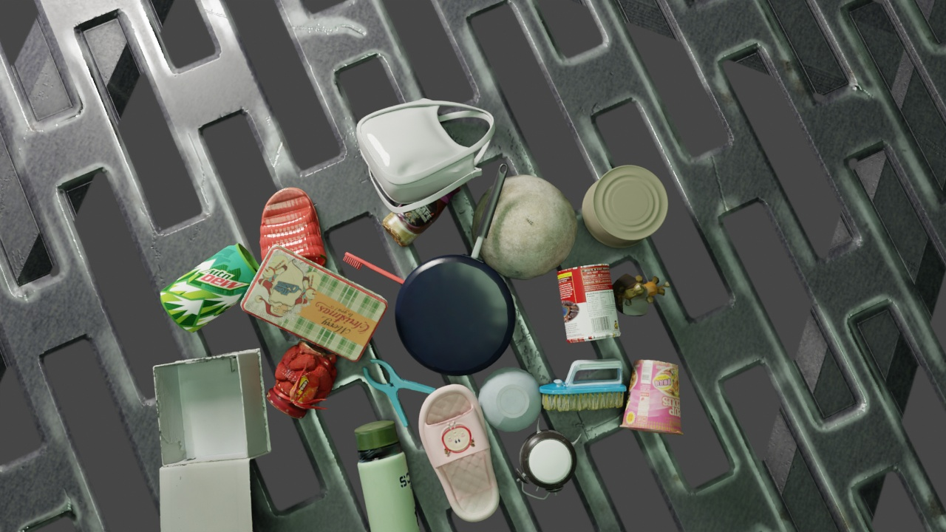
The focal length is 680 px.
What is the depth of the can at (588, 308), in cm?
109.9
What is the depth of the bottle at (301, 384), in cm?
106.6
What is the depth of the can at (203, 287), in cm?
108.1
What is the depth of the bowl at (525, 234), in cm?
111.4
